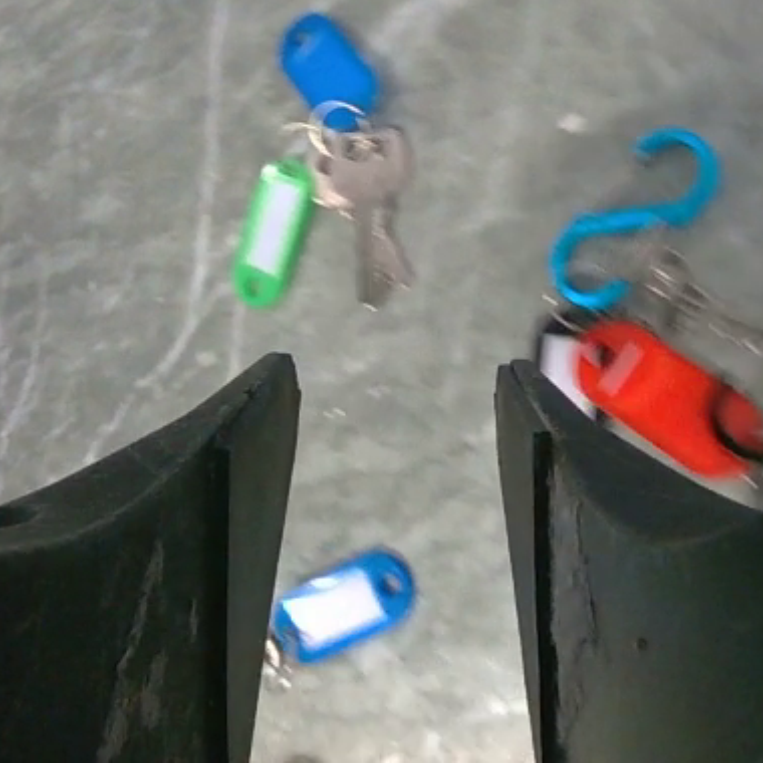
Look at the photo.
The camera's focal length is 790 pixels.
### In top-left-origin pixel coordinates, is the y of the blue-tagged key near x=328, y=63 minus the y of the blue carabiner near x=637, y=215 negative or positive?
negative

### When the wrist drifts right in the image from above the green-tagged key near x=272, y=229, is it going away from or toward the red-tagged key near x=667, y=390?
toward

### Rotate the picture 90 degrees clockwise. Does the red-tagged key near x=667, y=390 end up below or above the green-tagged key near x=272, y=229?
below

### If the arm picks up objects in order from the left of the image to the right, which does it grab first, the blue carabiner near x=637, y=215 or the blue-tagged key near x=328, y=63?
the blue-tagged key

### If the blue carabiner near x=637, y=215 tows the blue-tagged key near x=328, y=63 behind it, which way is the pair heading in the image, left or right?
right

